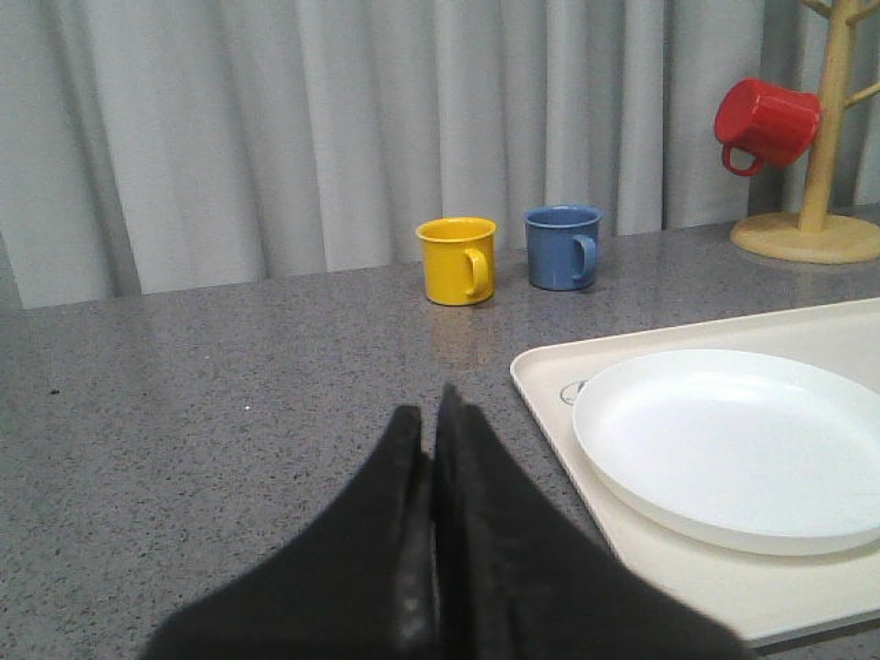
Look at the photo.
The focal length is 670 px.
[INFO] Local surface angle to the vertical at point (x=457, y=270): 7°
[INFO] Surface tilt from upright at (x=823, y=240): 87°
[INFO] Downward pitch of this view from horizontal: 24°
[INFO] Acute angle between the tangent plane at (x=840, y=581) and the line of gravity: 88°
